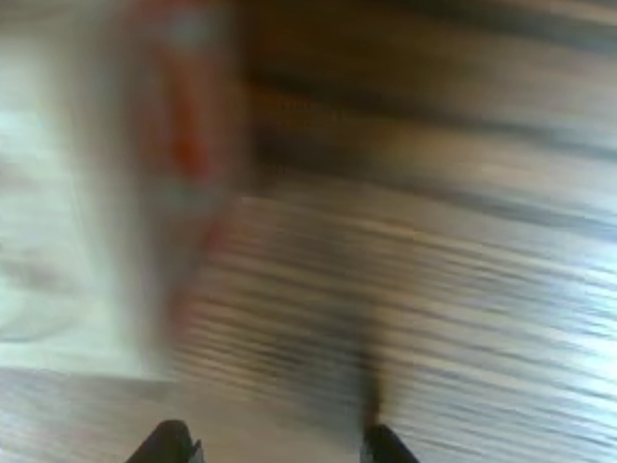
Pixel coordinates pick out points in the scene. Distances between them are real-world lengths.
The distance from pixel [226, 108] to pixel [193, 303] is 30 millimeters.
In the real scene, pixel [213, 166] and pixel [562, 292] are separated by 42 millimeters, point to point.
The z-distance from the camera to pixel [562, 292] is 81 millimeters.
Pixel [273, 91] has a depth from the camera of 73 millimeters.
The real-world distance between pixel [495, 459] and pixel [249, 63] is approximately 65 millimeters.
